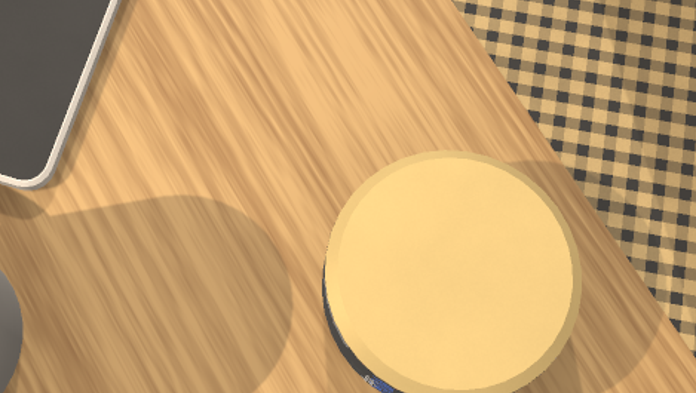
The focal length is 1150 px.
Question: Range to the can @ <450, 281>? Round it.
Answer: ~38 centimeters.

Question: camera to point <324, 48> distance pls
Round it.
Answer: ~43 centimeters.

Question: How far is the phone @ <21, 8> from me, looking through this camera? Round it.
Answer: ~42 centimeters.

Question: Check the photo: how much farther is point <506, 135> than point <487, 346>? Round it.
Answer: ~6 centimeters.

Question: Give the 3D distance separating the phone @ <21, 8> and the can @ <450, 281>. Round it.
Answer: ~19 centimeters.

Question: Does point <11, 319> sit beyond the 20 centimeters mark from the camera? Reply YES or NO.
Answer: YES.

